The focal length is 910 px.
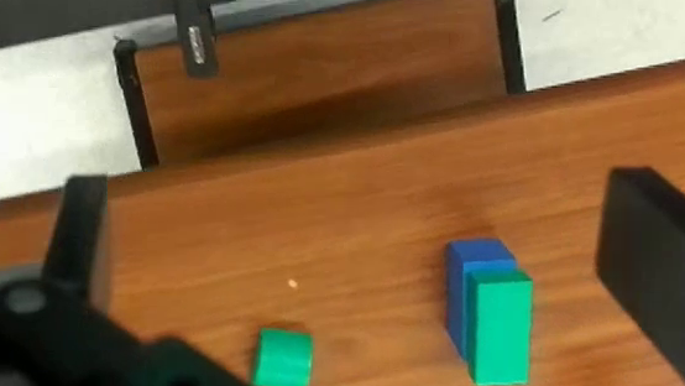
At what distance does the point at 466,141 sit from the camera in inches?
20.54

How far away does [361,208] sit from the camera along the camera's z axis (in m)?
0.521

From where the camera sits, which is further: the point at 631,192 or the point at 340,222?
the point at 340,222

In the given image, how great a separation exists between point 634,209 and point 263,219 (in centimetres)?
36.8

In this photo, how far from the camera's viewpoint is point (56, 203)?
0.520m

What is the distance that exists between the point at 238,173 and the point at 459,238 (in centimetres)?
13.1

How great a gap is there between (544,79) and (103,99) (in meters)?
0.660

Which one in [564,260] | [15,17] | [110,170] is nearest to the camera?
[15,17]

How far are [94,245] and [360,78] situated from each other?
110.9 cm

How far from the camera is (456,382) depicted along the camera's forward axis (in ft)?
1.855

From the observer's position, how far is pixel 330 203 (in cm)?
51.8

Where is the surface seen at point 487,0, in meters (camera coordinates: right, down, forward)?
(0.189, -0.254, 1.216)

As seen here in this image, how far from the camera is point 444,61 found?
123.5 centimetres

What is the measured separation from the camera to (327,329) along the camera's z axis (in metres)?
0.542

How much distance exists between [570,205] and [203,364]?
1.530 ft

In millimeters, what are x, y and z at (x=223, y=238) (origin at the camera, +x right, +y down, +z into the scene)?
(-68, 26, 515)

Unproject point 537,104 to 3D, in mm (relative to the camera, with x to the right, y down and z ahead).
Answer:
(110, -52, 539)

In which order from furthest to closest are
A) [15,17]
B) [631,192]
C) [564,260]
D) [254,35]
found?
1. [254,35]
2. [564,260]
3. [15,17]
4. [631,192]

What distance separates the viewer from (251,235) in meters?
0.517

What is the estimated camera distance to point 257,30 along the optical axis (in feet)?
3.871

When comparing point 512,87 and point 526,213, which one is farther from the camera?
point 512,87

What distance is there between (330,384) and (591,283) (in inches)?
6.36

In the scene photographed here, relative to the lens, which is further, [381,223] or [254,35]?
[254,35]
